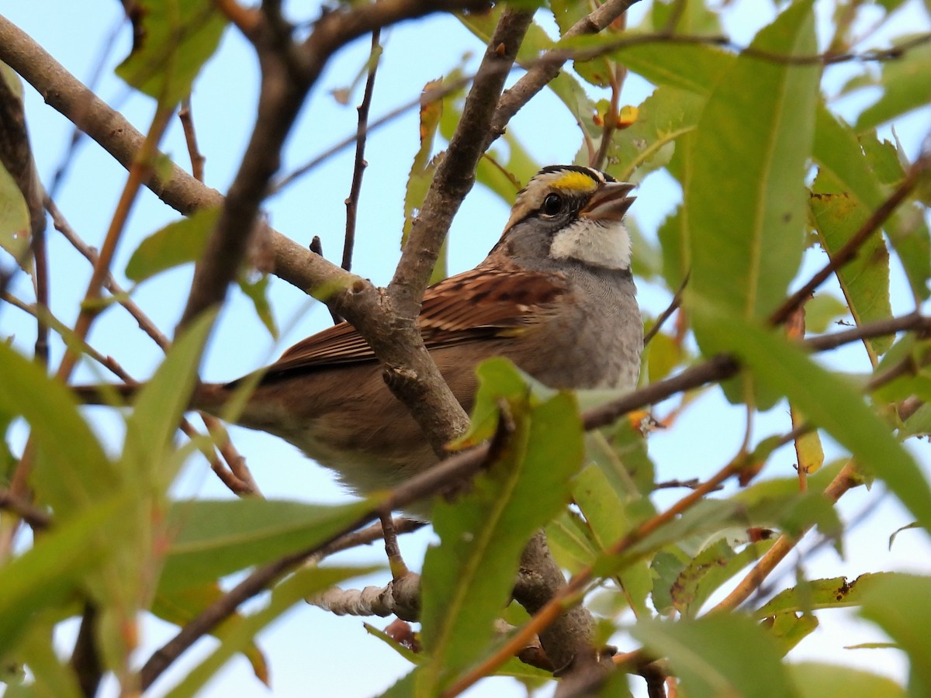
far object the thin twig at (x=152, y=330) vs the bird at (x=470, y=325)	the bird
